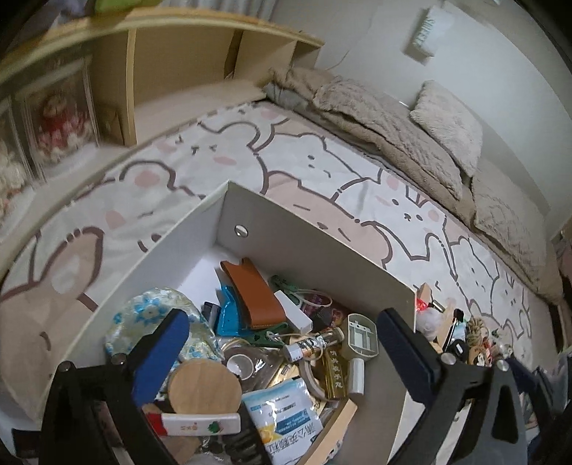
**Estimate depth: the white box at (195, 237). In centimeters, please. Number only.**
23.2

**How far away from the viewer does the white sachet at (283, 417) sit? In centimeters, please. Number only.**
15.5

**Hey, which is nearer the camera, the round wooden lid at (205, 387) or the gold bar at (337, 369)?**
round wooden lid

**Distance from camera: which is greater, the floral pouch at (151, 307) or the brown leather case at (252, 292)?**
brown leather case

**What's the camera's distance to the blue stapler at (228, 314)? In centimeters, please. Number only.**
24.3

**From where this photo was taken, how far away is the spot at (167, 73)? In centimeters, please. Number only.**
52.2

